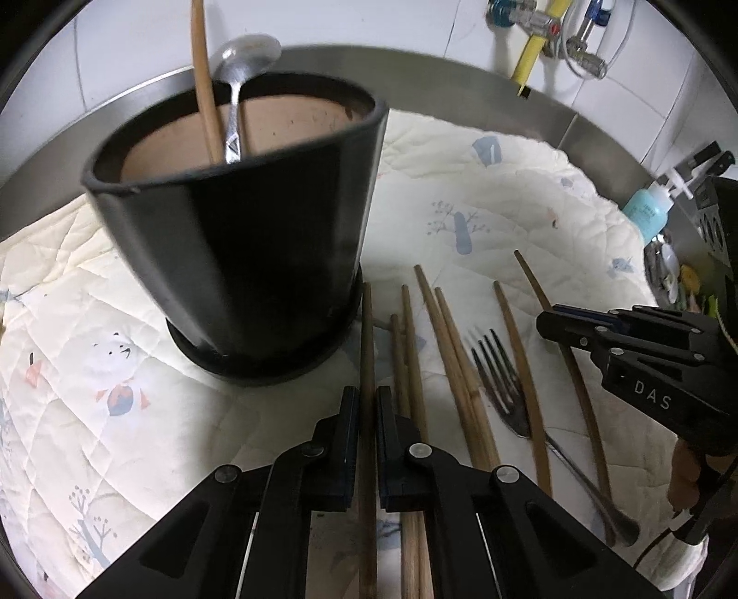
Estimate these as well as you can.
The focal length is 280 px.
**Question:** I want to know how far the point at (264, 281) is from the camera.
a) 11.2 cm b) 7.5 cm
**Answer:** b)

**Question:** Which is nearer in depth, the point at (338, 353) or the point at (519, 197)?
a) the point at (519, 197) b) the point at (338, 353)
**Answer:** b)

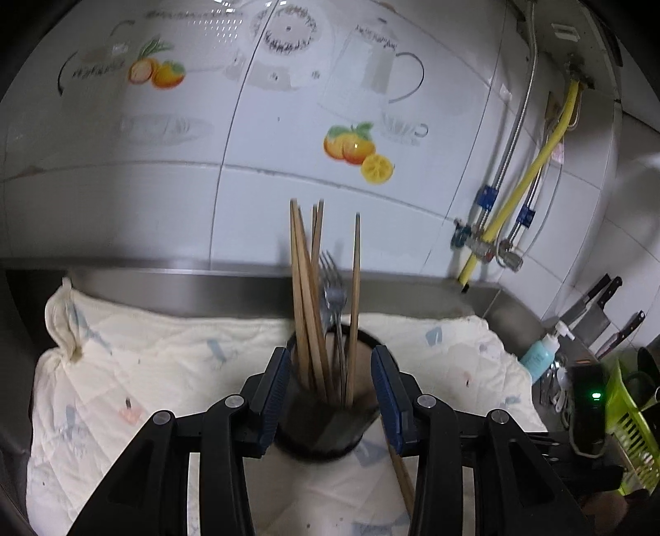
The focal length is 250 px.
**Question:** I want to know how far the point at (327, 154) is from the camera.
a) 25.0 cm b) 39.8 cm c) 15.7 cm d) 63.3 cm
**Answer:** a)

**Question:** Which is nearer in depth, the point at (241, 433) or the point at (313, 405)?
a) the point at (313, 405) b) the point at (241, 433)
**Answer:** b)

